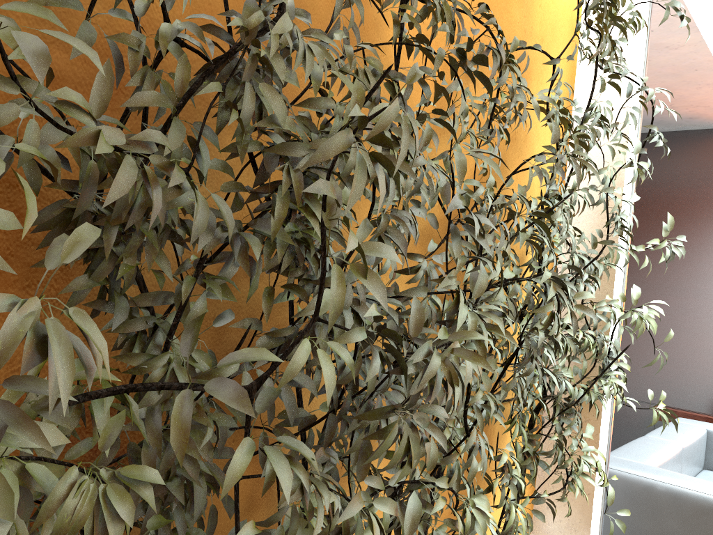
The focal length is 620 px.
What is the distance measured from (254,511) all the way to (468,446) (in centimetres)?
51

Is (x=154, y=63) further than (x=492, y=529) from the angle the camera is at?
No

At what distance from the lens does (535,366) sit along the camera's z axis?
1477 mm

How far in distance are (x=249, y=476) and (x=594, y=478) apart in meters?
2.12

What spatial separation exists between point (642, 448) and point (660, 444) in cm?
23

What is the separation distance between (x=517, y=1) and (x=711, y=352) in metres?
4.06

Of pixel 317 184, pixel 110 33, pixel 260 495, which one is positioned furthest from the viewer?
pixel 260 495

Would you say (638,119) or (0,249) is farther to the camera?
(638,119)

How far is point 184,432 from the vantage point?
2.15ft

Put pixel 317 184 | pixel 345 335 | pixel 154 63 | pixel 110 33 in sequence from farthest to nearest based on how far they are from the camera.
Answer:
pixel 110 33 → pixel 154 63 → pixel 345 335 → pixel 317 184

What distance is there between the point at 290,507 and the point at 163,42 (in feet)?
2.47

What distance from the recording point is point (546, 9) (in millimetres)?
2455

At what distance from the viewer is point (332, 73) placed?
43.8 inches

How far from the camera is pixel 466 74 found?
2015 mm

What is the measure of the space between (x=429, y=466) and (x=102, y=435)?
76 cm

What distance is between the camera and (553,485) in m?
2.66

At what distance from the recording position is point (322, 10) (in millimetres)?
1479

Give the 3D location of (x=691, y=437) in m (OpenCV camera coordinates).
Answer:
(2.10, 1.06, 3.87)

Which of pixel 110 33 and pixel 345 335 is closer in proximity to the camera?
pixel 345 335

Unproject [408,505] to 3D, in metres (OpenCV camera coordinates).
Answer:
(0.09, 0.39, 1.02)

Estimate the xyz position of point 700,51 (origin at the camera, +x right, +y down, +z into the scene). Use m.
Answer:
(2.07, -1.30, 3.72)

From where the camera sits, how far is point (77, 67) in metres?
1.04

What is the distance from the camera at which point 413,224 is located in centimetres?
154
